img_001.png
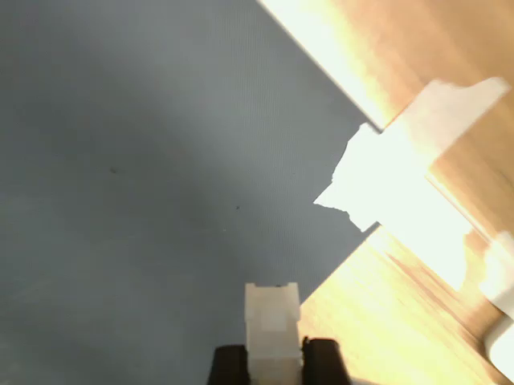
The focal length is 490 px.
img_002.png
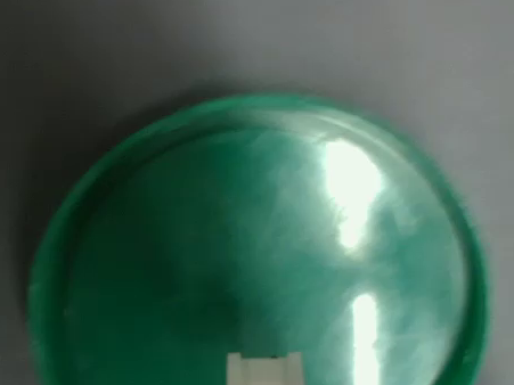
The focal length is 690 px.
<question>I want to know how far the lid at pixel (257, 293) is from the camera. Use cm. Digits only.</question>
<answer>14.1</answer>
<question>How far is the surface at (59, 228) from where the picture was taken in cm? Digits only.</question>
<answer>13.3</answer>
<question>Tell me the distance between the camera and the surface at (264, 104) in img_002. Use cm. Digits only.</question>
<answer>12.8</answer>
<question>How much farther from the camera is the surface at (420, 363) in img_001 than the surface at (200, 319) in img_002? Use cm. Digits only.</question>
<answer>12.8</answer>
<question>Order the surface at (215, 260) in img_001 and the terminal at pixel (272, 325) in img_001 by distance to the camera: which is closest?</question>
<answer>terminal at pixel (272, 325) in img_001</answer>
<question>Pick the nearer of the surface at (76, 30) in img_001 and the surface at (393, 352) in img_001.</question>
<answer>surface at (76, 30) in img_001</answer>
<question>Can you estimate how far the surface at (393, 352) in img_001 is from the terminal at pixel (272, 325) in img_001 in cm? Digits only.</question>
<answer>18.9</answer>
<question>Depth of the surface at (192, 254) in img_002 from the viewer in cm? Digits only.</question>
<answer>13.9</answer>
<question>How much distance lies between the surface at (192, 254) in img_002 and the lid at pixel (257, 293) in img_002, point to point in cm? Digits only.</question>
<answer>1.6</answer>
